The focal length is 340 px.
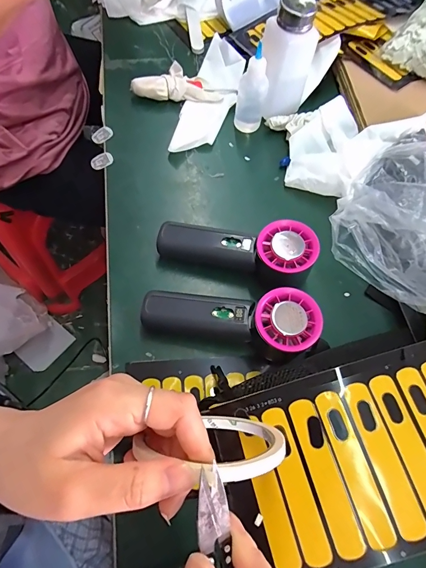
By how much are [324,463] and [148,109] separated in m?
0.446

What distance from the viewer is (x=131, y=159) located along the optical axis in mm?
419

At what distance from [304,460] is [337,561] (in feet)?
0.182

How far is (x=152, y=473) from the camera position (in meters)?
0.153

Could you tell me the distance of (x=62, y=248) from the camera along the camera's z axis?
112.4 cm

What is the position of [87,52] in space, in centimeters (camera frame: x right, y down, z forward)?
(-26.7, -49.2, 72.6)

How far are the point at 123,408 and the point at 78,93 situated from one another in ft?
2.141

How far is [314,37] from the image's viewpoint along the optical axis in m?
0.384

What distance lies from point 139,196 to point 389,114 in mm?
344

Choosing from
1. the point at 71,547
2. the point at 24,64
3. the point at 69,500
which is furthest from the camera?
the point at 24,64

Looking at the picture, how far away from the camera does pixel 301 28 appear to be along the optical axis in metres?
0.371

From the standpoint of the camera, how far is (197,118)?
44.4cm

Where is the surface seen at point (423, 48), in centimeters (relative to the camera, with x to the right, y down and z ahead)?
(27.8, -31.2, 45.3)

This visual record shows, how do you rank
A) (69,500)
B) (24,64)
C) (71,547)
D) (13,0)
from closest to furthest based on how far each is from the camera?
(69,500), (71,547), (13,0), (24,64)

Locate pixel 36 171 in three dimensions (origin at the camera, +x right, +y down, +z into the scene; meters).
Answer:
(-0.284, -0.182, 0.551)

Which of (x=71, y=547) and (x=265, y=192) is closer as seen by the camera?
(x=71, y=547)

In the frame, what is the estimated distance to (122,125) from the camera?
0.441m

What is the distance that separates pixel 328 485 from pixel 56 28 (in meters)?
0.720

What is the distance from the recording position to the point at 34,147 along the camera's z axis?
20.97 inches

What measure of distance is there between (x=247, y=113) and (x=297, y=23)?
10.2 centimetres

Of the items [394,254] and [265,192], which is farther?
[265,192]

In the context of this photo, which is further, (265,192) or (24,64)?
(24,64)

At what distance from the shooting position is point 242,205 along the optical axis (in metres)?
0.405
